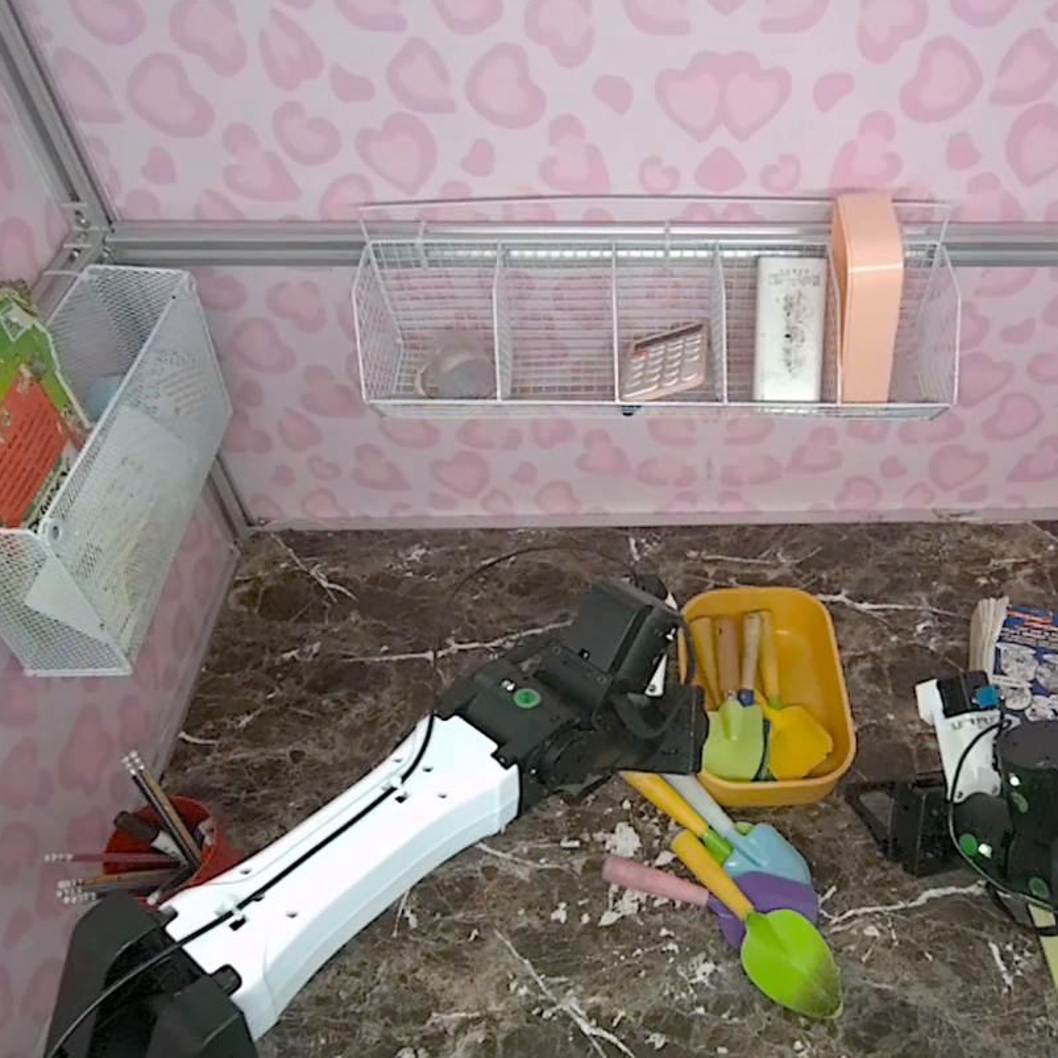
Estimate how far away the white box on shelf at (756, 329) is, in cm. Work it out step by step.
Endpoints: (755, 402), (756, 256)
Real size ≈ 13.7 cm
Size in pixels = √((756 - 755)² + (402 - 256)²) = 146 px
Focal length ≈ 990 px
Depth = focal length · real size / size in pixels = 990 · 13.7 / 146 = 92.9 cm
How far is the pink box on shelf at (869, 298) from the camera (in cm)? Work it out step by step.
Endpoints: (865, 193), (873, 403)
Real size ≈ 18.5 cm
Size in pixels = √((873 - 865)² + (403 - 193)²) = 210 px
Depth = focal length · real size / size in pixels = 990 · 18.5 / 210 = 87.2 cm
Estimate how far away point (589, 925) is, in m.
0.91
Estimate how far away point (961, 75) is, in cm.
88.1
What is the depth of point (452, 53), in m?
0.86
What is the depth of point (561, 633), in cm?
113.0
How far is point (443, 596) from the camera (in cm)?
116.9
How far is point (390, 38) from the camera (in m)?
0.85
